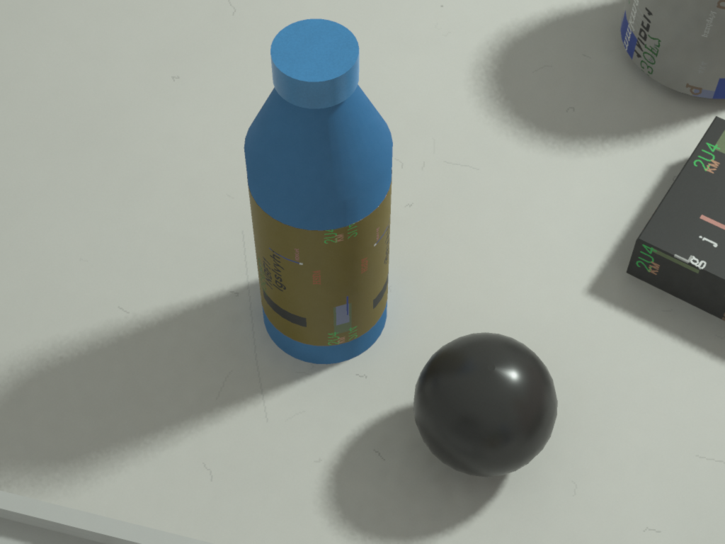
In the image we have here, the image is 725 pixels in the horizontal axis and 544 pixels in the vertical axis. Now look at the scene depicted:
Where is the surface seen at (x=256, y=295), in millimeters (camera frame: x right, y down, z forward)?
(-47, 11, 549)

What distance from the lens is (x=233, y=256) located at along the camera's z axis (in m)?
0.561

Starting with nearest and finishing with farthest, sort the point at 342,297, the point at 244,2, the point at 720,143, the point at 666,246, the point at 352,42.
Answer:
1. the point at 352,42
2. the point at 342,297
3. the point at 666,246
4. the point at 720,143
5. the point at 244,2

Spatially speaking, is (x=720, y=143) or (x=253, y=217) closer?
(x=253, y=217)

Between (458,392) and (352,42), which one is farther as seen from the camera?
(458,392)

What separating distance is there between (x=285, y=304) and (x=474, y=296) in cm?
9.6

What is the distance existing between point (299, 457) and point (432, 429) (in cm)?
6.5

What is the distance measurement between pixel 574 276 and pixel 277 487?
16.7cm

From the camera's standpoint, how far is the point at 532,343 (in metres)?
0.535

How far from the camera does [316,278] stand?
1.561ft

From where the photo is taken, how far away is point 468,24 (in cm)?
64.9

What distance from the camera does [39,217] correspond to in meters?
0.574

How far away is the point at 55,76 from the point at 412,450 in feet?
0.907

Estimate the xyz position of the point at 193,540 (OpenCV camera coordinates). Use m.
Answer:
(-0.065, 0.103, 0.468)

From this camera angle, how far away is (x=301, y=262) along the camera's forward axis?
46.8cm

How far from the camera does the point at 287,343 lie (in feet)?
1.718

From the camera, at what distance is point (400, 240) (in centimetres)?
56.7
